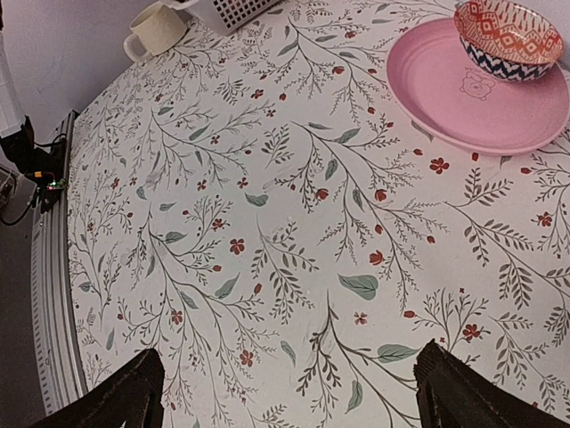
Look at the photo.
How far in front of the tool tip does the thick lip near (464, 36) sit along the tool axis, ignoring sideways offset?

approximately 20.3 cm

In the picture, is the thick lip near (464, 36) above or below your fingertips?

above

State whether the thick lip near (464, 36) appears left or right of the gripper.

right

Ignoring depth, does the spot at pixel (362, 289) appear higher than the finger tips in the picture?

yes

